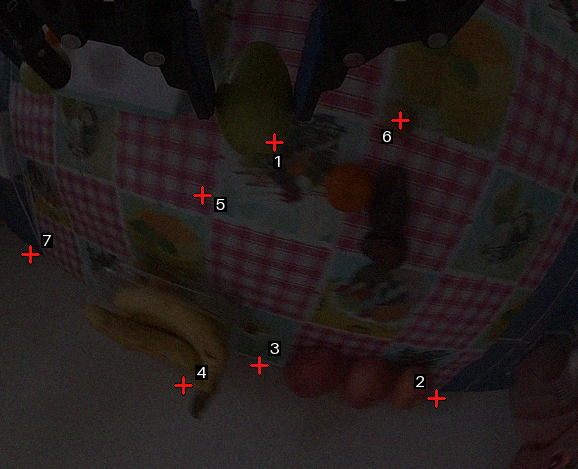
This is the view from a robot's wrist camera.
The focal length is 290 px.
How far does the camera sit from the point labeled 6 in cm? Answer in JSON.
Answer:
{"value_cm": 18.2}
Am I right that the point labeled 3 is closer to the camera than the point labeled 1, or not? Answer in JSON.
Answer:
{"value": false}
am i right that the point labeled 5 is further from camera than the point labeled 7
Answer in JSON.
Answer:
{"value": false}
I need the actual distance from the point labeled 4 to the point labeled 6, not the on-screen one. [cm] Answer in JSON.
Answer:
{"value_cm": 42.7}
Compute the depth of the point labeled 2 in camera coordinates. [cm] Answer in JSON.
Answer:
{"value_cm": 40.6}
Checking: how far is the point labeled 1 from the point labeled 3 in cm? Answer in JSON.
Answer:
{"value_cm": 39.7}
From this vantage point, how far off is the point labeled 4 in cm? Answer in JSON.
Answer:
{"value_cm": 36.3}
